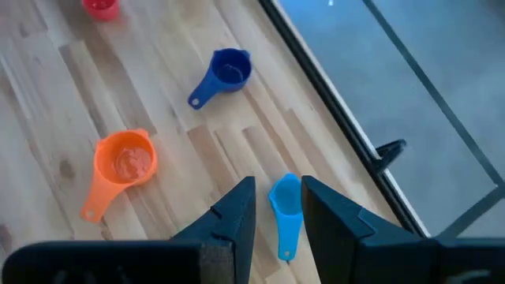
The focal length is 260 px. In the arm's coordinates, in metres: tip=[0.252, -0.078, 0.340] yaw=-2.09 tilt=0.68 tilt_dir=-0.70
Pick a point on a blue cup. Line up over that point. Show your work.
Blue cup: pixel (229, 71)
Where the gripper would land: (233, 216)
Gap right in the picture ≈ -0.020 m
Gap up in the picture ≈ 0.274 m
Picture right, in the arm's axes = (cos(yaw), sin(yaw)) = (cos(-2.09), sin(-2.09)) = (-0.496, -0.868)
Picture up, in the arm's axes = (-sin(yaw), cos(yaw)) = (0.868, -0.496)
Move = gap right × picture right + gap up × picture up = -0.020 × (-0.496, -0.868) + 0.274 × (0.868, -0.496) = (0.248, -0.119) m
Goal = tip + move = (0.252, -0.078) + (0.248, -0.119) = (0.500, -0.197) m
Distance to move = √(0.248² + (-0.119)²) = 0.275 m
Lined up already (within 0.02 m)? 0.275 ≥ 0.02, so no
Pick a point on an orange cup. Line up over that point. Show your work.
Orange cup: pixel (125, 162)
Where the gripper would land: (233, 216)
Gap right in the picture ≈ -0.187 m
Gap up in the picture ≈ 0.084 m
Picture right, in the arm's axes = (cos(yaw), sin(yaw)) = (cos(-2.09), sin(-2.09)) = (-0.496, -0.868)
Picture up, in the arm's axes = (-sin(yaw), cos(yaw)) = (0.868, -0.496)
Move = gap right × picture right + gap up × picture up = -0.187 × (-0.496, -0.868) + 0.084 × (0.868, -0.496) = (0.166, 0.121) m
Goal = tip + move = (0.252, -0.078) + (0.166, 0.121) = (0.418, 0.043) m
Distance to move = √(0.166² + 0.121²) = 0.205 m
Lined up already (within 0.02 m)? 0.205 ≥ 0.02, so no
